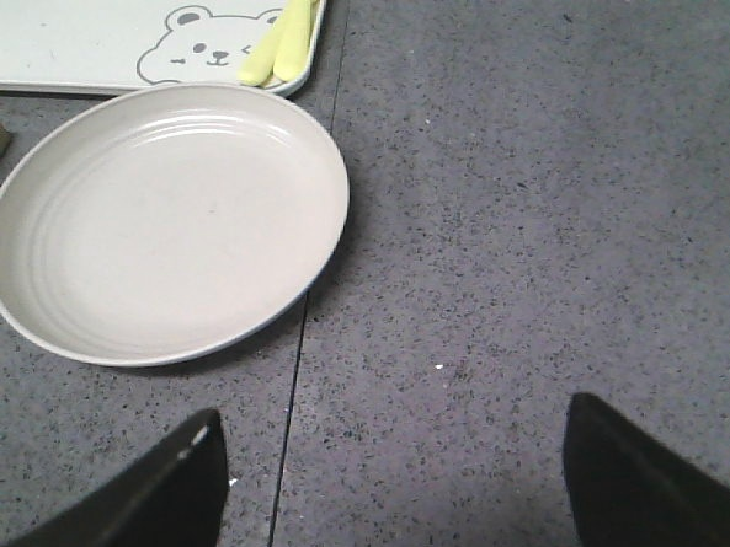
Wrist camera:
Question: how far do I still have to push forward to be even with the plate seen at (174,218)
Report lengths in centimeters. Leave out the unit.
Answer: 25

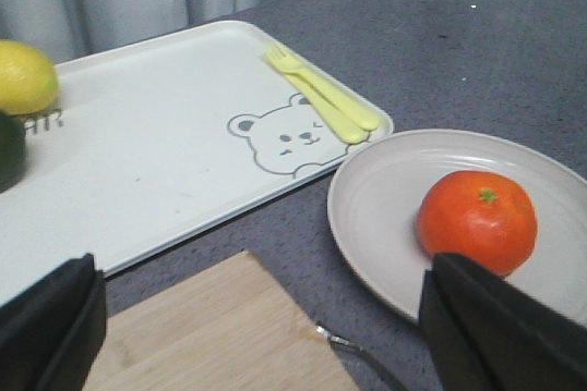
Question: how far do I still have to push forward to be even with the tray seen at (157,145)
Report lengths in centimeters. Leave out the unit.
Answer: 33

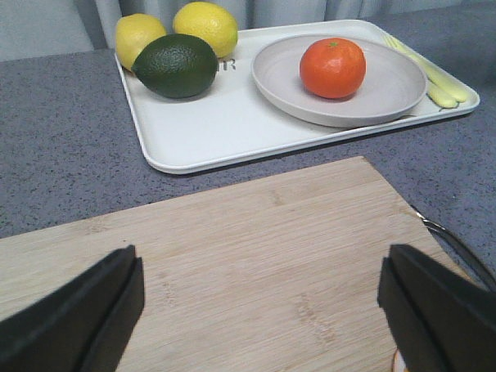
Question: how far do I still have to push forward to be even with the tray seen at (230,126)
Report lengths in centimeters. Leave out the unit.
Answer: 30

